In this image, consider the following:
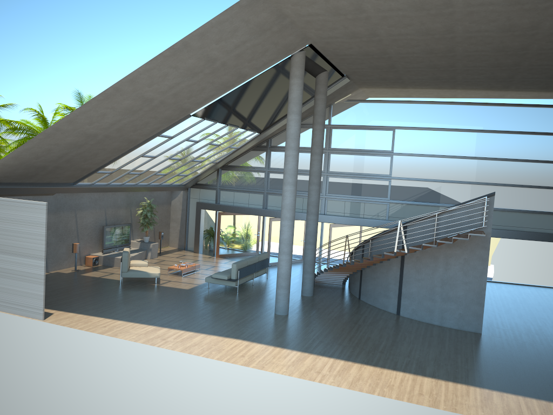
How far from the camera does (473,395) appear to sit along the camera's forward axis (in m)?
8.61

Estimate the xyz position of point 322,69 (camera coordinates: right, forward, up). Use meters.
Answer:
(1.36, 14.23, 4.08)

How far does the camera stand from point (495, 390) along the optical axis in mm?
8894

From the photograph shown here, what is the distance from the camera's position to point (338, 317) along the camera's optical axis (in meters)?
12.9

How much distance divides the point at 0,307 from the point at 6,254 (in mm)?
1328

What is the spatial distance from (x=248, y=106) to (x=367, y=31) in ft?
15.8

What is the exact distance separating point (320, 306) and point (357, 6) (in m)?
8.18

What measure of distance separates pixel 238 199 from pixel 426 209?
7.69m

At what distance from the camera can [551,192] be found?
16.8 meters

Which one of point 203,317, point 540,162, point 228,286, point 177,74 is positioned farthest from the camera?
point 540,162

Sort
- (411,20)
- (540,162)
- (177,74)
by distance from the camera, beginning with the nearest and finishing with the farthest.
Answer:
(411,20)
(177,74)
(540,162)

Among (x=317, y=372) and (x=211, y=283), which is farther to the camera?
(x=211, y=283)

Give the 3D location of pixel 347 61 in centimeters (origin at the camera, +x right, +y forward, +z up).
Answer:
(207, 1395, 424)

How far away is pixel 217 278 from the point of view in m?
14.7

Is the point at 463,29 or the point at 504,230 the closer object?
the point at 463,29

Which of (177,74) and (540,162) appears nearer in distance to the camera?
(177,74)

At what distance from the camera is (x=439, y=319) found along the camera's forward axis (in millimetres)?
12694

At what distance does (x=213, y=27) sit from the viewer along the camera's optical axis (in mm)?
9514

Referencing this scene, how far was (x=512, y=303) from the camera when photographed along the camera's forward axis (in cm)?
1564

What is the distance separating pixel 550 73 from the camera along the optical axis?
45.2 ft

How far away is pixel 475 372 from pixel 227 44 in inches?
339

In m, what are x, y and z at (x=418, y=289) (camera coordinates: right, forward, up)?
(3.87, 13.02, -2.22)

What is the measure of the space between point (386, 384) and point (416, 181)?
10284 mm
